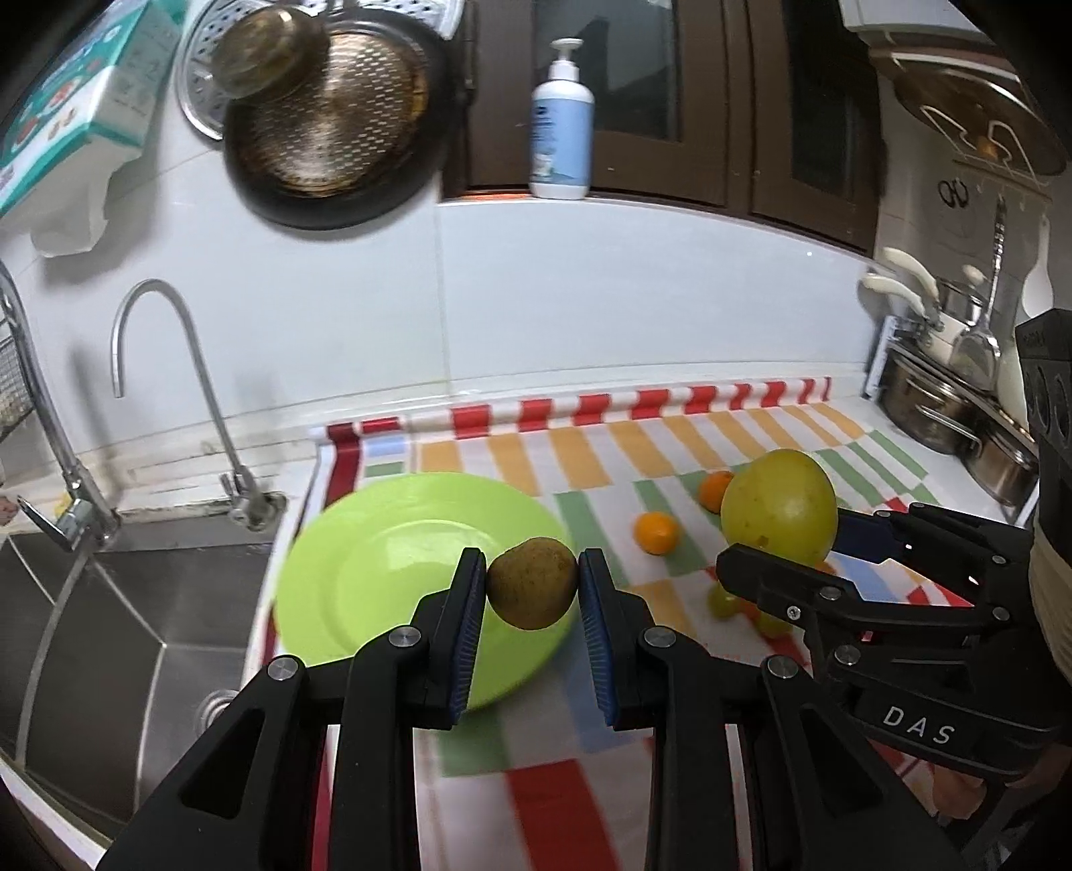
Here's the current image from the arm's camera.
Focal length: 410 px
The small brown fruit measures 2.7 centimeters across.
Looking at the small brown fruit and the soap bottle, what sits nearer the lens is the small brown fruit.
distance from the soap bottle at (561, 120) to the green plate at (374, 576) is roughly 43.6 centimeters
